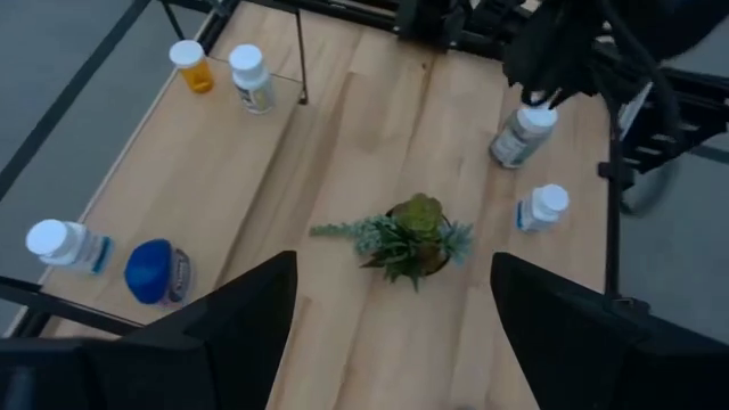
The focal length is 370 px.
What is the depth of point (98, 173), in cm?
140.7
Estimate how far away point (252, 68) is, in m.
0.484
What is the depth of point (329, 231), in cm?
54.0
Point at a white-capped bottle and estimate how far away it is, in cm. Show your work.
Position in the image: (70, 246)
Edge pixels: (64, 265), (73, 222)
Apparent span = sqrt((73 - 64)**2 + (265 - 222)**2) = 44 px
True span ~ 4.8 cm
Depth = focal length * true span / apparent span = 370 * 4.8 / 44 = 40.4 cm
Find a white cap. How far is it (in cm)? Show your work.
Position in the image: (186, 50)
Edge pixels: (174, 63), (198, 43)
Apparent span = sqrt((198 - 174)**2 + (63 - 43)**2) = 31 px
True span ~ 4.4 cm
Depth = focal length * true span / apparent span = 370 * 4.4 / 31 = 52.5 cm
